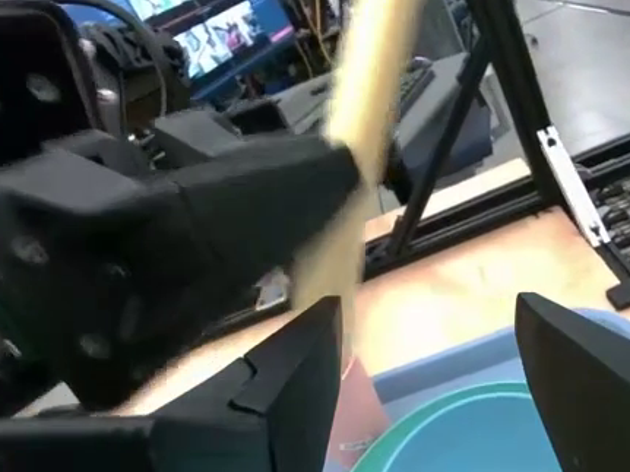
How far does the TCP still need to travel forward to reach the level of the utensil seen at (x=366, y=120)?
1.9 cm
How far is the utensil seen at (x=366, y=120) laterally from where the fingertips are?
1.4 cm left
